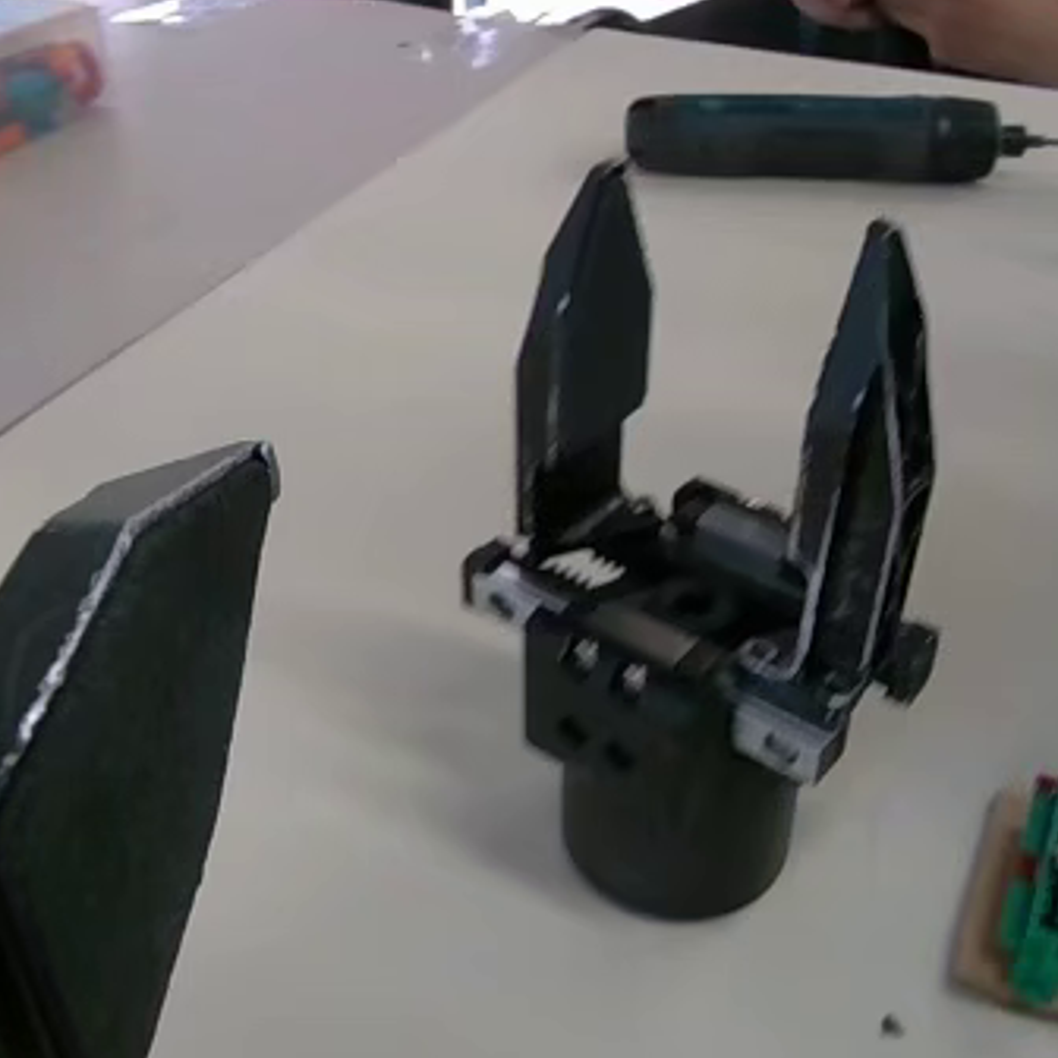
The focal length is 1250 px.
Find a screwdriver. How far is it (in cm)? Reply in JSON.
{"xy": [845, 140], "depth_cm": 55.3}
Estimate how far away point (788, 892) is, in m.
0.248
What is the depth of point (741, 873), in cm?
23.7
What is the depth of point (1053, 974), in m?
0.223
